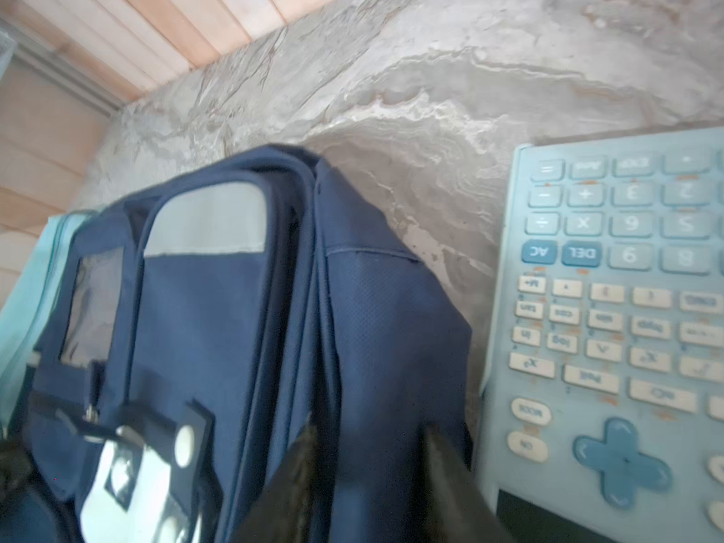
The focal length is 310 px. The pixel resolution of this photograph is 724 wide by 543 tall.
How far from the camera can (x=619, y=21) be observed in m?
0.131

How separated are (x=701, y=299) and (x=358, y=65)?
0.230 m

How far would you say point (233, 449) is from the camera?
0.365ft

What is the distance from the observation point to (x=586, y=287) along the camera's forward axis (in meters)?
0.105

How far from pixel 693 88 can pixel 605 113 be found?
26 millimetres

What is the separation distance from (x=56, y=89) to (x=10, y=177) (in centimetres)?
17.0

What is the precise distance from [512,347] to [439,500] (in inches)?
2.65

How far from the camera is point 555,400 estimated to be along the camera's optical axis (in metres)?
0.103

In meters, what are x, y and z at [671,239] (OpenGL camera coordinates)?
(0.101, 0.010, -0.097)

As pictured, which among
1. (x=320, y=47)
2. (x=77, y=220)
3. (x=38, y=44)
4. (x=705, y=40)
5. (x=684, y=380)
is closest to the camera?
(x=684, y=380)

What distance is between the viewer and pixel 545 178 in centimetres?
11.8

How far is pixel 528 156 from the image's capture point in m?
0.123

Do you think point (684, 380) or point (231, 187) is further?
point (231, 187)

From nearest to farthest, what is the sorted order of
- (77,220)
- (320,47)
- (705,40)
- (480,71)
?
(705,40) → (480,71) → (320,47) → (77,220)

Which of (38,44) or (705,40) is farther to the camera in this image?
(38,44)

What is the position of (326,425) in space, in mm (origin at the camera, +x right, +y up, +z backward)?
(-10, -42, -90)

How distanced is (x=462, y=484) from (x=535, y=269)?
3.12 inches

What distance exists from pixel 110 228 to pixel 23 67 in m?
0.584

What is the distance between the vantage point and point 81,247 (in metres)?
0.259

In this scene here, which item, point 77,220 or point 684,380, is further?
point 77,220

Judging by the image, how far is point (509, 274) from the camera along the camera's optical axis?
119 mm

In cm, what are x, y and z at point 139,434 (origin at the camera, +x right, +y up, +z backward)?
(-10.9, -7.5, -15.4)

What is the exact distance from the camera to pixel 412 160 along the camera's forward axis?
0.175 metres
